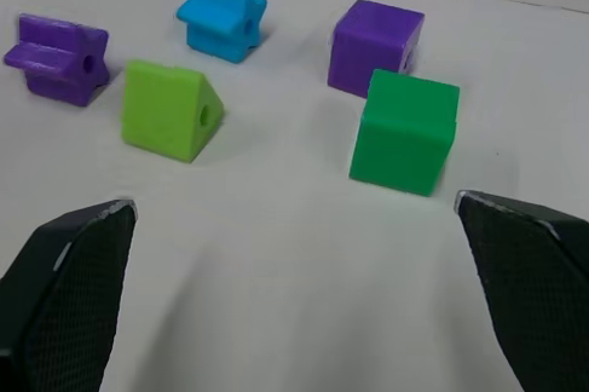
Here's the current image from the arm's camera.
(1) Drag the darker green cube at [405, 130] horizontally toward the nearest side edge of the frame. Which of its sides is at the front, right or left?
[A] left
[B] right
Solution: B
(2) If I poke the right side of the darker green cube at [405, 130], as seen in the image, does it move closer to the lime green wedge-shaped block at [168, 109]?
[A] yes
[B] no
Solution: A
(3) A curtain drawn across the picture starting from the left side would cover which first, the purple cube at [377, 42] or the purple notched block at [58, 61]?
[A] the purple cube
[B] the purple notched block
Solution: B
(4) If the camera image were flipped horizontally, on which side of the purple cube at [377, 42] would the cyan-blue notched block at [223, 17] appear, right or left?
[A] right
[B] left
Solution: A
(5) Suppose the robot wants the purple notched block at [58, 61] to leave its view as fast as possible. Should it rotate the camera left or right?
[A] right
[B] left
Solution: A
